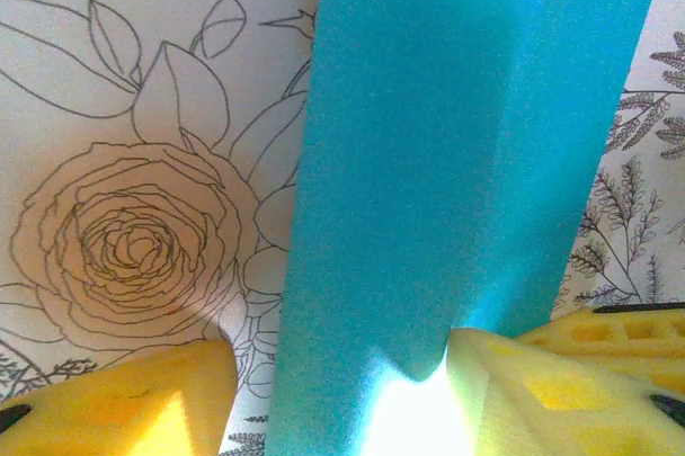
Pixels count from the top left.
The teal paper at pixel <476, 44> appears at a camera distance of 0.081 meters.
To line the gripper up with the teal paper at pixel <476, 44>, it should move 0.026 meters right and 0.061 meters up.
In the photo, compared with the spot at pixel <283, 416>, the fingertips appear higher.
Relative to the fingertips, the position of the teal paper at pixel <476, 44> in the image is higher.
